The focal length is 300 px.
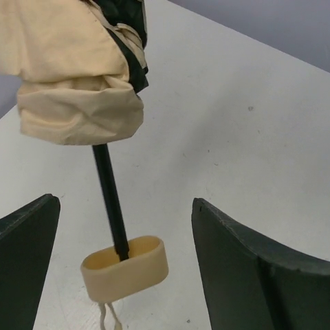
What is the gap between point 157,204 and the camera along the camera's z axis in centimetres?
49.7

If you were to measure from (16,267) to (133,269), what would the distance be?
0.086 metres

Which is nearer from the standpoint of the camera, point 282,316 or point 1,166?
point 282,316

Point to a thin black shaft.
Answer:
(110, 199)

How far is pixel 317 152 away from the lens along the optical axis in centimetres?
57.0

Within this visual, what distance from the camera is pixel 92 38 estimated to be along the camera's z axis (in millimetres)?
122

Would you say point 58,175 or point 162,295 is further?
point 58,175

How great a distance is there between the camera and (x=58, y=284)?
426mm

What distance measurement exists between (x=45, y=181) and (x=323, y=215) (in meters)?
0.471

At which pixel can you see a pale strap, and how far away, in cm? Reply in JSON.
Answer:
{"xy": [103, 316], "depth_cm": 41.0}

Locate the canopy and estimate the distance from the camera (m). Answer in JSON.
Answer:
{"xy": [78, 76], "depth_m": 0.125}

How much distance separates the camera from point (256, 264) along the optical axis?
7.1 centimetres

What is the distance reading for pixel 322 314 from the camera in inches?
2.07

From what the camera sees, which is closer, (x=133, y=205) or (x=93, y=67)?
(x=93, y=67)

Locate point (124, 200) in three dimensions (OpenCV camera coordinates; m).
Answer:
(-0.069, 0.061, 0.495)

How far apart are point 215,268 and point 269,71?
2.062 feet

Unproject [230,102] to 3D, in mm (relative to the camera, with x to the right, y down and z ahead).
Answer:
(128, -123, 607)

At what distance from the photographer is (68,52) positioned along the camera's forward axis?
122mm

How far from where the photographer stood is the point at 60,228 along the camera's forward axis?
465 millimetres

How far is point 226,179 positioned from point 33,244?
44.9cm

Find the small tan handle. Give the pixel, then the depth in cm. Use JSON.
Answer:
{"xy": [125, 264], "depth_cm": 16.8}
